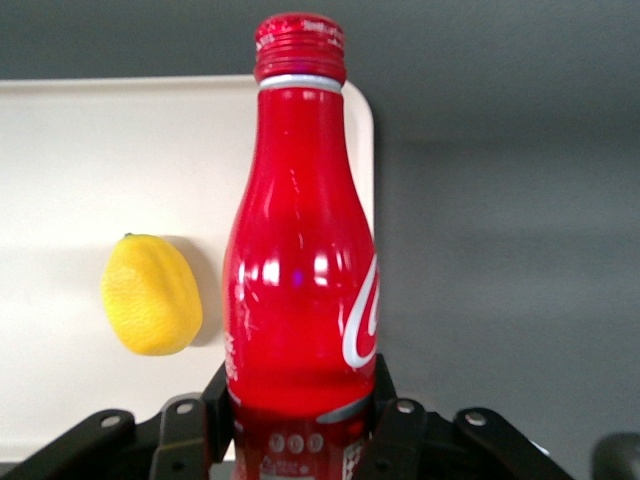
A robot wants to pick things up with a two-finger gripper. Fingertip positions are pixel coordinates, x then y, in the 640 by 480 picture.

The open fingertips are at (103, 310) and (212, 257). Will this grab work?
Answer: Yes

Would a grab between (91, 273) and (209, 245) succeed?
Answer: Yes

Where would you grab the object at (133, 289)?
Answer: [[101, 305], [215, 262]]

